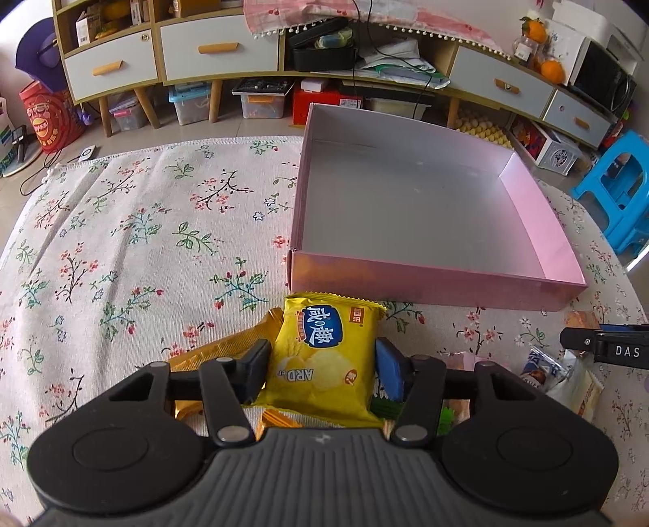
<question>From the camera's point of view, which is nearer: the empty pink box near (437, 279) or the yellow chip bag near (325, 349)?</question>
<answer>the yellow chip bag</answer>
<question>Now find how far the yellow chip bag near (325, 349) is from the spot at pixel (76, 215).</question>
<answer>10.8 inches</answer>
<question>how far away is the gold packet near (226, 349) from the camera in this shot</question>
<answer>6.4 inches</answer>
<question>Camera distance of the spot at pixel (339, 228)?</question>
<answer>9.4 inches</answer>
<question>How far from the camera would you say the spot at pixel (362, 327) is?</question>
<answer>5.6 inches</answer>
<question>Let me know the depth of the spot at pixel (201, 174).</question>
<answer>10.3 inches</answer>
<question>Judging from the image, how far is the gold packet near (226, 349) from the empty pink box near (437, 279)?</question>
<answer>5.3 inches</answer>
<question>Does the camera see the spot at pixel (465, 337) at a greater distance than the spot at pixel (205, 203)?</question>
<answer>no</answer>
